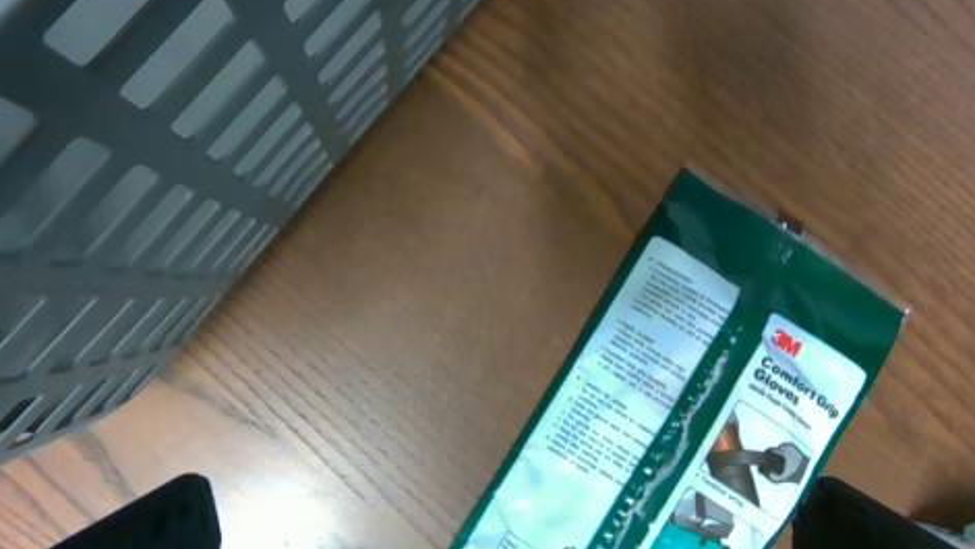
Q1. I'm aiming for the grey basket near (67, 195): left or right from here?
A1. left

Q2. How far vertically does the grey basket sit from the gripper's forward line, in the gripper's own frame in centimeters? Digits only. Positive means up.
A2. 3.0

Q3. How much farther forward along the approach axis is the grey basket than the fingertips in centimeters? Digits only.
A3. 5.1

